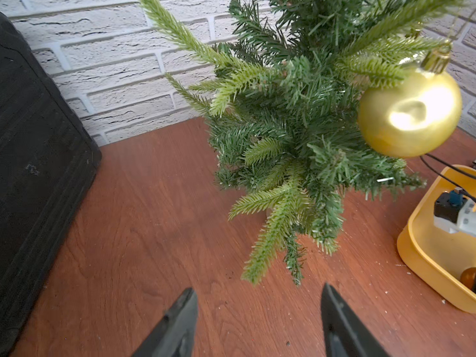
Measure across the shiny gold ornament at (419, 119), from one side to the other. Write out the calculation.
Actual size ≈ 3.9 cm
Edge pixels: (399, 84), (436, 147)
Apparent size = √((436 − 399)² + (147 − 84)²) = 73 px
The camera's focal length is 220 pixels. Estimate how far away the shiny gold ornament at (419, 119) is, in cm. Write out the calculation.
Distance from the camera = focal length × actual size ÷ apparent size = 220 × 3.9 ÷ 73 = 11.8 cm
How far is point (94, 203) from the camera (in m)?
0.420
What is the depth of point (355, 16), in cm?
15.1
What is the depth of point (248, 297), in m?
0.334
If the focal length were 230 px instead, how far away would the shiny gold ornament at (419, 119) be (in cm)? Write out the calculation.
Distance from the camera = focal length × actual size ÷ apparent size = 230 × 3.9 ÷ 73 = 12.3 cm
